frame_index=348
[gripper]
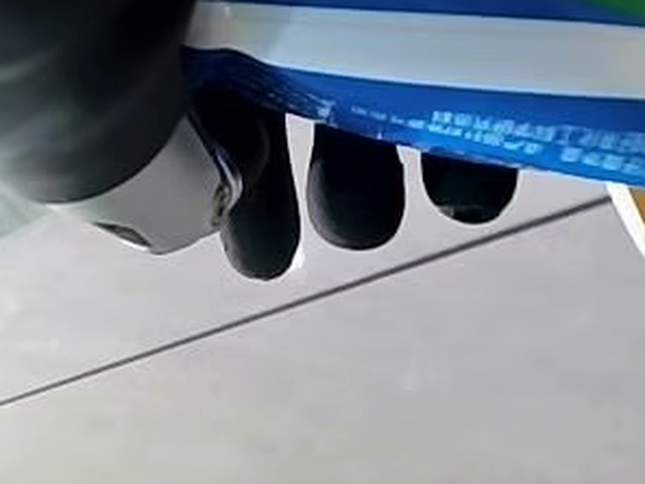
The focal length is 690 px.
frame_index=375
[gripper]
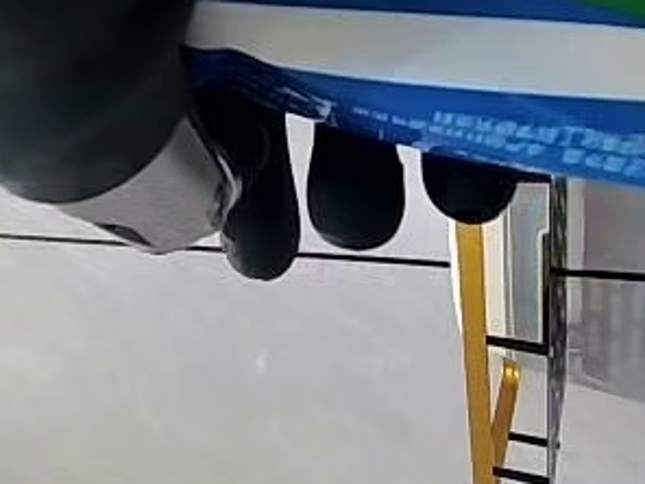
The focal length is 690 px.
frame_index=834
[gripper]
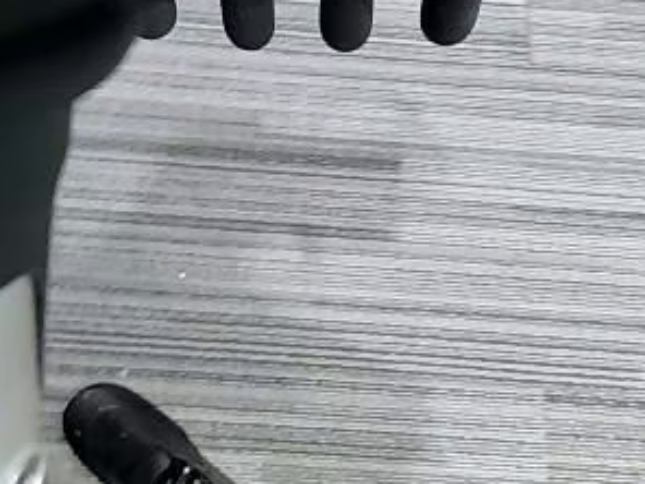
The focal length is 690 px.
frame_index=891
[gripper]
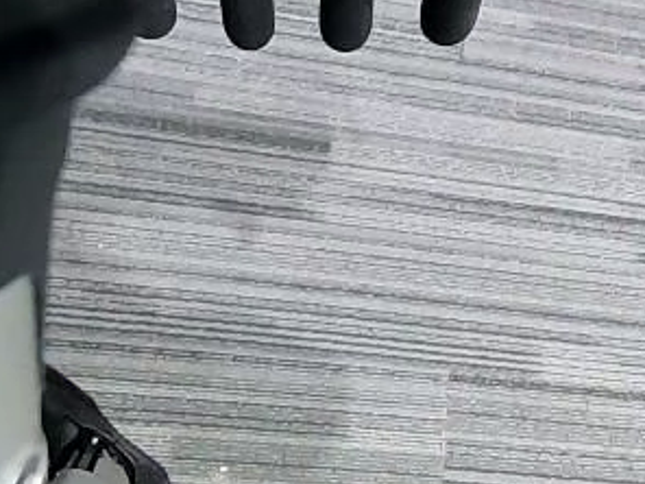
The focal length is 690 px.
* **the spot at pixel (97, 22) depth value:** 6.3 centimeters
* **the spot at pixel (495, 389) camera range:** 63.2 centimeters
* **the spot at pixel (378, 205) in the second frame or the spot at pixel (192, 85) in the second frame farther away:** The spot at pixel (378, 205) in the second frame
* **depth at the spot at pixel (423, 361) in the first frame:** 71.2 centimeters
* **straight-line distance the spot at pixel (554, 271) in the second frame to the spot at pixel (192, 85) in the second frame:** 35.3 centimeters
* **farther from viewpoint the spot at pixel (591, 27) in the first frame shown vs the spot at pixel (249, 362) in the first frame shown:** The spot at pixel (249, 362) in the first frame shown
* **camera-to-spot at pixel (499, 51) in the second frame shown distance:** 8.1 centimeters
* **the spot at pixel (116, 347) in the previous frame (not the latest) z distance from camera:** 58.9 centimeters
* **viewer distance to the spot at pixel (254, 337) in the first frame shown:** 74.0 centimeters
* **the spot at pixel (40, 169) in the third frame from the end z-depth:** 8.3 centimeters
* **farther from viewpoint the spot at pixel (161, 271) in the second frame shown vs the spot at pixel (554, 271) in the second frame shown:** The spot at pixel (161, 271) in the second frame shown
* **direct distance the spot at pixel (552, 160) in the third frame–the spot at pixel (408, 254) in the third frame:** 16.6 centimeters
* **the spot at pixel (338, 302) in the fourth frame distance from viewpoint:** 61.5 centimeters
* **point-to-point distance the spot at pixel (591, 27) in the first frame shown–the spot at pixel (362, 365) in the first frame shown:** 68.1 centimeters
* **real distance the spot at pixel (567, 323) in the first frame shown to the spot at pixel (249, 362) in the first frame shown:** 33.5 centimeters
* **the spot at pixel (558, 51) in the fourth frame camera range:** 70.1 centimeters
